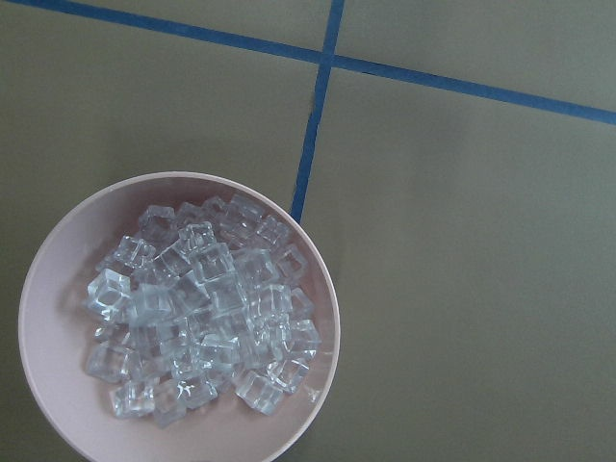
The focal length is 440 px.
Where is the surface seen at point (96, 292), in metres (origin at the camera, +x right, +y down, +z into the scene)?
(-0.147, 0.043, 0.307)

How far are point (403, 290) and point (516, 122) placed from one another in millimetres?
169

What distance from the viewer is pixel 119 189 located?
0.903 ft

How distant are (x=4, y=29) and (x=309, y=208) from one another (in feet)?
0.950

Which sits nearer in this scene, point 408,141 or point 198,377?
point 198,377

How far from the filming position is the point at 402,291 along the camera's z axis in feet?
1.234

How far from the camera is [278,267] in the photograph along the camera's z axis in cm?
31.6

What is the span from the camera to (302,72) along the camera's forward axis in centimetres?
36.7

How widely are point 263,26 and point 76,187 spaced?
20.3 cm

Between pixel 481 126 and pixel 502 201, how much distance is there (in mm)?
65

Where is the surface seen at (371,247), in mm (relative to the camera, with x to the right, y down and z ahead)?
(52, 15, 374)

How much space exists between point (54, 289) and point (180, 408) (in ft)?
0.406

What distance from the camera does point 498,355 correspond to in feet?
1.246

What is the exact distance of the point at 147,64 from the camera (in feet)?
1.196

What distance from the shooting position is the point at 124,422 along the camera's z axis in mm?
318

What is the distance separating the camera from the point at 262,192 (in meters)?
0.371

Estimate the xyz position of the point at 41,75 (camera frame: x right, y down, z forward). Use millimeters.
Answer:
(-219, -126, 364)

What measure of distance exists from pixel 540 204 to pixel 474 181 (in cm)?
6.0

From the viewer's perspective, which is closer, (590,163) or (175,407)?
(175,407)

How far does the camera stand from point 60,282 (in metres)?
0.304

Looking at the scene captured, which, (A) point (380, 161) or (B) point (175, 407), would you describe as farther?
(A) point (380, 161)
